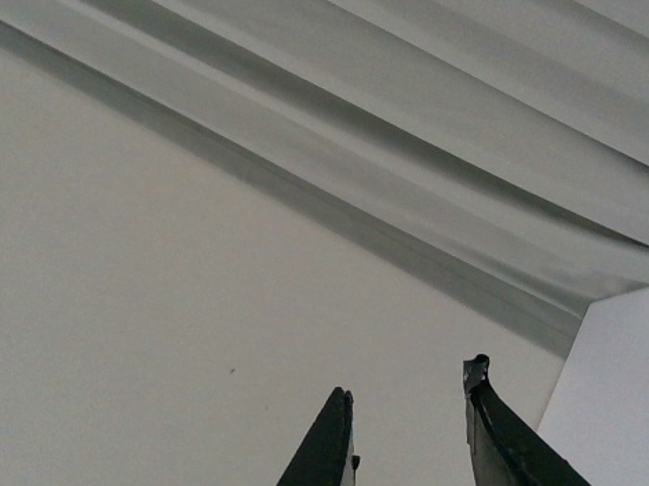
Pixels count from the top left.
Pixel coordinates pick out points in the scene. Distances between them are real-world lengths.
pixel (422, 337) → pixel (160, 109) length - 48.9 cm
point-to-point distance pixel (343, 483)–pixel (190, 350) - 68.3 cm
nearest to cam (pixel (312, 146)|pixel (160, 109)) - pixel (312, 146)
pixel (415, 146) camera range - 54.3 cm
